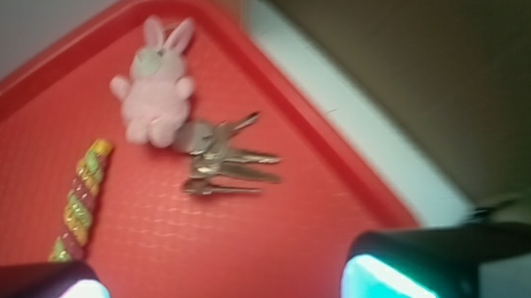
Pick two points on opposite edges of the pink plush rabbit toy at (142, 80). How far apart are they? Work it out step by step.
Physical span ≈ 5.2 cm
Edges: (113, 79), (194, 84)
Span in pixels = √((194 − 113)² + (84 − 79)²) = 81 px
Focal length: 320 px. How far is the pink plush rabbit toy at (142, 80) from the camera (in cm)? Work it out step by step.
Distance = focal length × physical span ÷ span in pixels = 320 × 5.2 ÷ 81 = 20.5 cm
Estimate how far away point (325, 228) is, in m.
0.210
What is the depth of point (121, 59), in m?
0.241
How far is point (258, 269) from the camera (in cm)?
20.4
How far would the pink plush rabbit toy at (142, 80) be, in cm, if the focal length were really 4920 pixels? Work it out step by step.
Distance = focal length × physical span ÷ span in pixels = 4920 × 5.2 ÷ 81 = 315.9 cm
